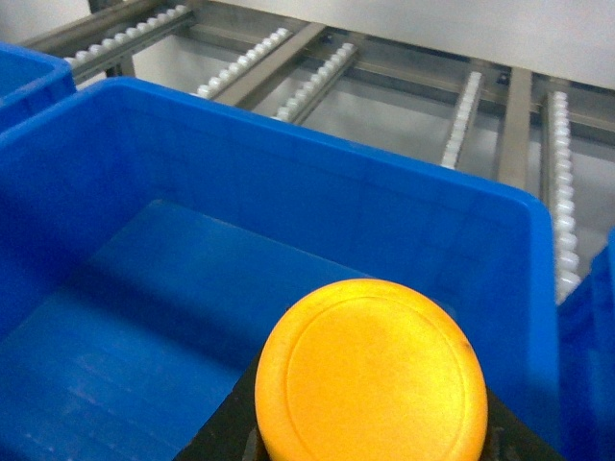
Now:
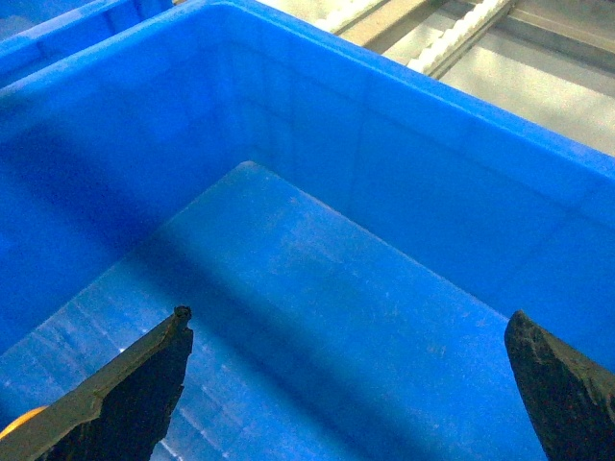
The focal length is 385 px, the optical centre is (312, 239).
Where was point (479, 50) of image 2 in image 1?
[339, 93]
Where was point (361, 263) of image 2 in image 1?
[256, 257]
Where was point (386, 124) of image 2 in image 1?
[246, 150]
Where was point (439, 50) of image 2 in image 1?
[301, 97]
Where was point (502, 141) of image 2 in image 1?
[313, 148]
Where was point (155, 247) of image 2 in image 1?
[86, 276]
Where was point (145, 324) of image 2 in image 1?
[87, 334]
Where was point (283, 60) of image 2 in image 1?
[168, 117]
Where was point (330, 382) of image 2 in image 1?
[243, 343]
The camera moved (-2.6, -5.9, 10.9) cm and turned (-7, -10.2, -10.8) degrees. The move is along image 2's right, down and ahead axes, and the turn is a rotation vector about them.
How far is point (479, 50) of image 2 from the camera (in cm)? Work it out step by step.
Match in image 1: (339, 93)
Lens distortion: small
With the camera's turn undone = (339, 93) rotated by (7, 10.2, 10.8) degrees = (447, 45)
Disparity in x = 447 - 479 = -32 px
Pixels from centre = 447 - 312 = 135 px
Depth = (focal length · move right - pixels from centre · move ahead) / disparity = (385 · (-2.6) - 135 · 10.9) / (-32) = (-1001 - 1471.5) / (-32) = -2472.5 / (-32) = 77.3 cm
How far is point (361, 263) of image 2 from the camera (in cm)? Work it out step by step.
Match in image 1: (256, 257)
Lens distortion: small
With the camera's turn undone = (256, 257) rotated by (7, 10.2, 10.8) degrees = (327, 206)
Disparity in y = 206 - 263 = -57 px
Pixels from centre = 206 - 239 = -33 px
Depth = (focal length · move down - pixels from centre · move ahead) / disparity = (385 · (-5.9) - (-33) · 10.9) / (-57) = (-2271.5 - (-359.7)) / (-57) = -1911.8 / (-57) = 33.5 cm
